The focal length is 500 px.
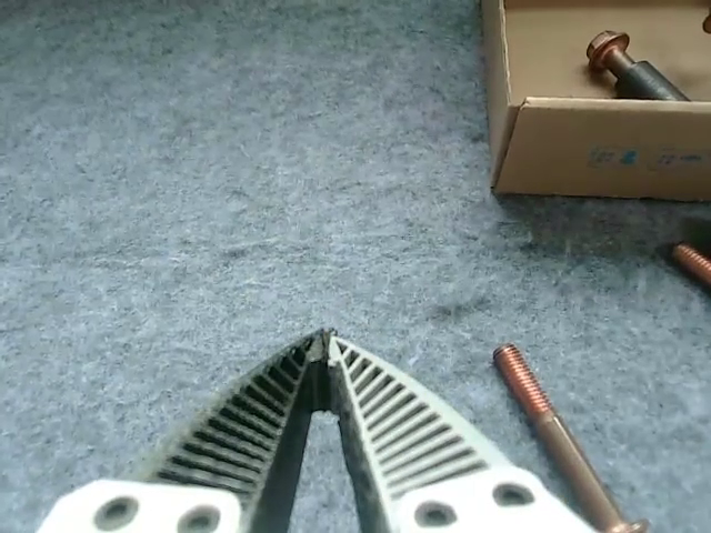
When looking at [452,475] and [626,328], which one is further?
[626,328]

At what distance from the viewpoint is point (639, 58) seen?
10.08 inches

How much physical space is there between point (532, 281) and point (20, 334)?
0.689 ft

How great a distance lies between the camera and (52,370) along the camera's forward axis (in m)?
0.198

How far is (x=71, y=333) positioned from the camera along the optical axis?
0.205m

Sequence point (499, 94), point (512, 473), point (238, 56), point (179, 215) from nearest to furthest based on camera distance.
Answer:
point (512, 473), point (499, 94), point (179, 215), point (238, 56)

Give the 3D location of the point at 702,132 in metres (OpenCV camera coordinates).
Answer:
(0.123, -0.047, 0.177)

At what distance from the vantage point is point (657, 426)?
0.561ft

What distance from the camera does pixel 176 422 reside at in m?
0.184

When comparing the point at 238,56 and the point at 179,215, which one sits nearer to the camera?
the point at 179,215

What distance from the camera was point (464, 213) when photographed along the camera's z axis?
0.220 meters

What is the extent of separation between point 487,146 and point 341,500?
166 mm

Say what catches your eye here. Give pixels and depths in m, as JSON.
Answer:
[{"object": "sleeved bolt", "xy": [636, 69], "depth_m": 0.231}]

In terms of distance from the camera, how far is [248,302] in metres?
0.206

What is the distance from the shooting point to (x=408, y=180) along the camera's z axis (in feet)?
0.758

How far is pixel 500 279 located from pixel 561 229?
3.6 centimetres

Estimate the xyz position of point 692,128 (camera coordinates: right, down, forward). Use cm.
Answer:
(11.8, -4.8, 17.6)

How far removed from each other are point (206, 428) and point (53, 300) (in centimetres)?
15.6
